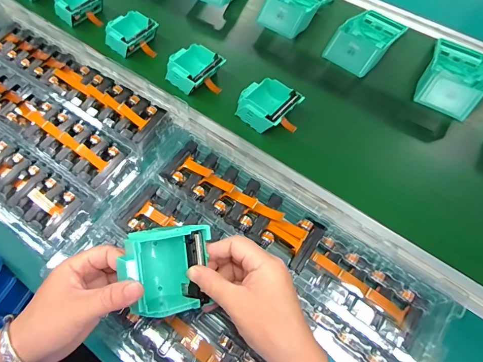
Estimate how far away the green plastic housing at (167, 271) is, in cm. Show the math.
Endpoints: (115, 265), (207, 265)
Actual span ≈ 8.5 cm
Span in pixels = 207 − 115 = 92 px
Focal length ≈ 330 px
Distance from the camera = focal length × actual span / span in pixels = 330 × 8.5 / 92 = 30.5 cm
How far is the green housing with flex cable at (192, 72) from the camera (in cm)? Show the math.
Endpoints: (167, 62), (226, 62)
Actual span ≈ 9.6 cm
Span in pixels = 226 − 167 = 59 px
Distance from the camera = focal length × actual span / span in pixels = 330 × 9.6 / 59 = 53.7 cm
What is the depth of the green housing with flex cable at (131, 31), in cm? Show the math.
Endpoints: (110, 48), (151, 18)
Actual span ≈ 9.0 cm
Span in pixels = √((151 − 110)² + (48 − 18)²) = 51 px
Distance from the camera = focal length × actual span / span in pixels = 330 × 9.0 / 51 = 58.2 cm
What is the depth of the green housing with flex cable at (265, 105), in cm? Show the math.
Endpoints: (238, 98), (305, 98)
Actual span ≈ 10.1 cm
Span in pixels = 305 − 238 = 67 px
Distance from the camera = focal length × actual span / span in pixels = 330 × 10.1 / 67 = 49.7 cm
